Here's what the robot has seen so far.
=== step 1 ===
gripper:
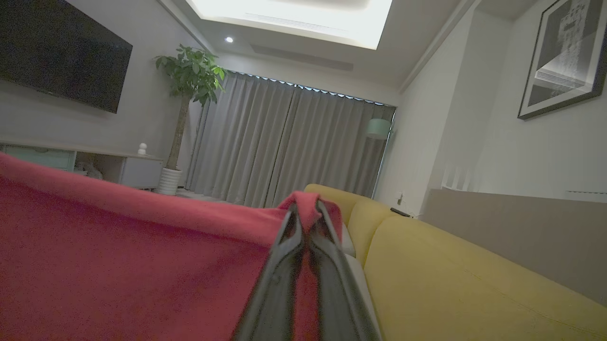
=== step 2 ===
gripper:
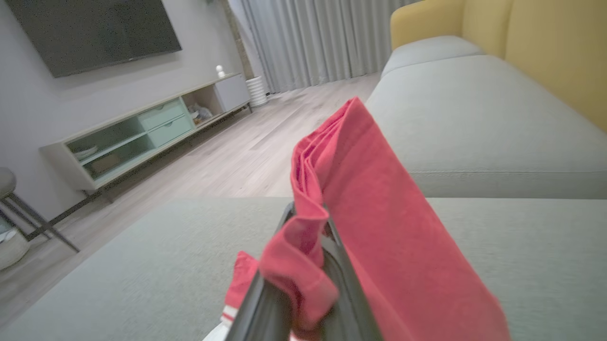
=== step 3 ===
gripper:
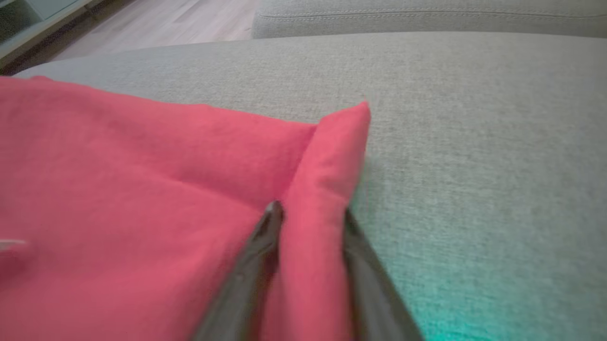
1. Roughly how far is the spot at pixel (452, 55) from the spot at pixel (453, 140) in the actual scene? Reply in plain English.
0.10m or so.
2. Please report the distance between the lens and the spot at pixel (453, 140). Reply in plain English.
Maybe 0.11m.
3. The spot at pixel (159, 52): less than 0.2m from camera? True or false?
False
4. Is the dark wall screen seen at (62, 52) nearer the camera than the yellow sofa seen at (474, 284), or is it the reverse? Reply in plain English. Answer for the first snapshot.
The yellow sofa, I think.
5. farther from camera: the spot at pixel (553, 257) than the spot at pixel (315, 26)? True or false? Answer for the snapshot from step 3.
False
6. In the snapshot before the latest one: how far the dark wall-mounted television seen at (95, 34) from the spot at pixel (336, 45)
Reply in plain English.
Around 2.67m, point to point.
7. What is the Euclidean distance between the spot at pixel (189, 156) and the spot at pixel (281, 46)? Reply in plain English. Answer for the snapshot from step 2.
Around 2.42m, point to point.
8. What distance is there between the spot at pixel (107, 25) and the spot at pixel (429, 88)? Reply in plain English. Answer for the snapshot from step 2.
2.44m
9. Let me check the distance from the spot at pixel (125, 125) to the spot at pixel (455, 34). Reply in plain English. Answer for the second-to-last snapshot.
roughly 2.91m
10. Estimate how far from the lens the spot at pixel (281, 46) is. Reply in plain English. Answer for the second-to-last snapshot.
Estimated at 3.48m.
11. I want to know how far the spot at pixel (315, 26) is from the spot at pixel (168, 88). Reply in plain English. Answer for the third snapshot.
About 0.26m, straight-line.
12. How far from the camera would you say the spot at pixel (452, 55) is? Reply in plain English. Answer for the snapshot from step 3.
It's about 0.17m away.
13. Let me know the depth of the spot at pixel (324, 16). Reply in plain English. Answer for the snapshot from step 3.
About 0.34m from the camera.
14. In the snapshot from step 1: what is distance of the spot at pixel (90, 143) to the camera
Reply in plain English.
Its depth is about 2.21m.
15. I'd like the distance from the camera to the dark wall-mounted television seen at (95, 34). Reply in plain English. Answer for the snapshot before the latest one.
It's about 1.71m away.
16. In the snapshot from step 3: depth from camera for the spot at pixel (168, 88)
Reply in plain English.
Close to 0.19m.
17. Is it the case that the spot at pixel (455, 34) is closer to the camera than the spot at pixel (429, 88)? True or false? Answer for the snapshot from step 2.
False
